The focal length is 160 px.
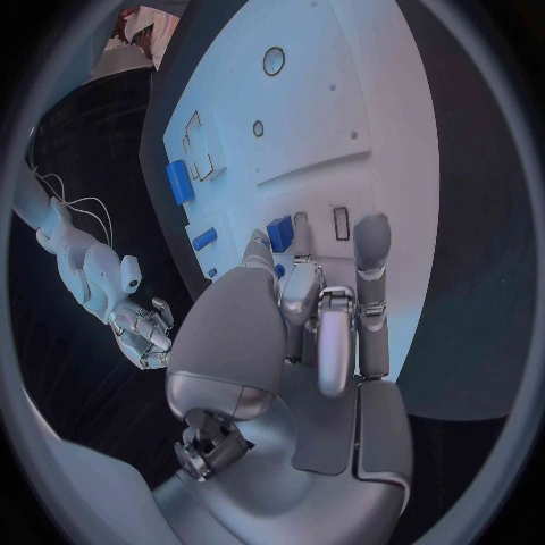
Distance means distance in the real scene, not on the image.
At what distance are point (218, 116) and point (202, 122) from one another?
0.019 m

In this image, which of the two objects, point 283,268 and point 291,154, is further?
point 283,268

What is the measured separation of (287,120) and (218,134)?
9.7cm

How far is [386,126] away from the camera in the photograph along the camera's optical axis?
0.073m

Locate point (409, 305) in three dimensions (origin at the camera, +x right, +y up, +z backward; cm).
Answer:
(12.8, -2.5, -11.6)

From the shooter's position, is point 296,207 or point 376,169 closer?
point 376,169

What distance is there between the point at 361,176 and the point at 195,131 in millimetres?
185

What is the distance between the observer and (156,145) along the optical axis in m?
0.242

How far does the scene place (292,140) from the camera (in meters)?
0.110

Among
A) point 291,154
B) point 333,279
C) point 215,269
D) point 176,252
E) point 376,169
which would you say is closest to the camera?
point 376,169

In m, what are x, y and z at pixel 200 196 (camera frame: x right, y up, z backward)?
(-0.118, 0.096, -0.218)

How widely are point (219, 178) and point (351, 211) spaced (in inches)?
6.32

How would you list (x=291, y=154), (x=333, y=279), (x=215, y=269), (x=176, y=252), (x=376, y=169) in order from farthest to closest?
(x=176, y=252) → (x=215, y=269) → (x=333, y=279) → (x=291, y=154) → (x=376, y=169)

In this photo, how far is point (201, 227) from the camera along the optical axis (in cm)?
23.1

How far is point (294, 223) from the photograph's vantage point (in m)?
0.143

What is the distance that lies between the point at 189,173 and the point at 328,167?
21.4 centimetres

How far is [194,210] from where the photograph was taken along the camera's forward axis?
9.48 inches

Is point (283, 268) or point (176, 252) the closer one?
point (283, 268)

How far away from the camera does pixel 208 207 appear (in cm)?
21.6

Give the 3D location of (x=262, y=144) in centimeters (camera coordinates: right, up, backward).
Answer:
(-1.2, 9.5, -12.5)

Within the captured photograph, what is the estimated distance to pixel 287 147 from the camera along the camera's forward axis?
0.376 feet

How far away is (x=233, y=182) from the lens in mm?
172

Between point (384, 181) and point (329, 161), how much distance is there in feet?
0.145
